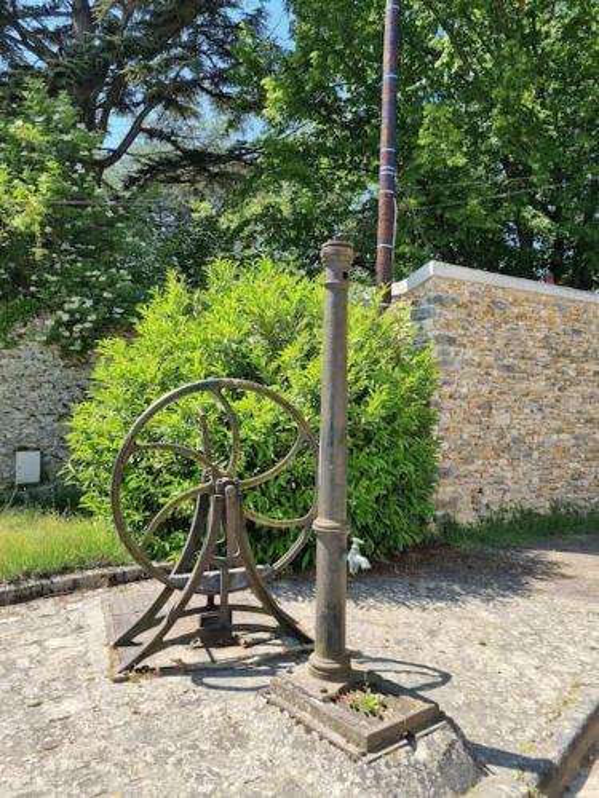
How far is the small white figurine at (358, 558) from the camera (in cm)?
470.7
